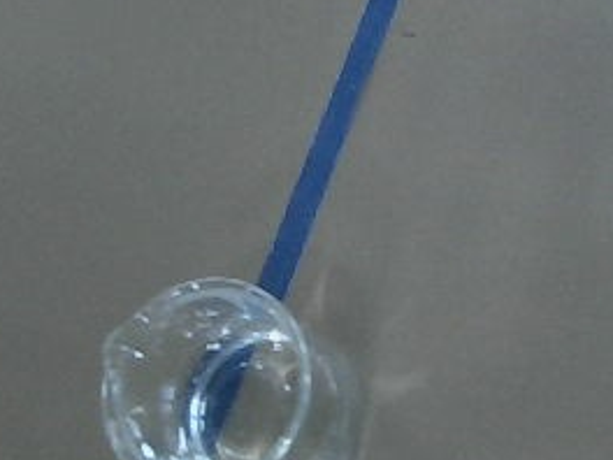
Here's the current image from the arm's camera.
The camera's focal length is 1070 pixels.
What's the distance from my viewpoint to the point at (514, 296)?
Roughly 0.295 m from the viewpoint.

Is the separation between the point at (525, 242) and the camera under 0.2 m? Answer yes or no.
no

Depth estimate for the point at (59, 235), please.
0.344 m from the camera.

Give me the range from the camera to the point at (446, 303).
Approximately 0.300 m.

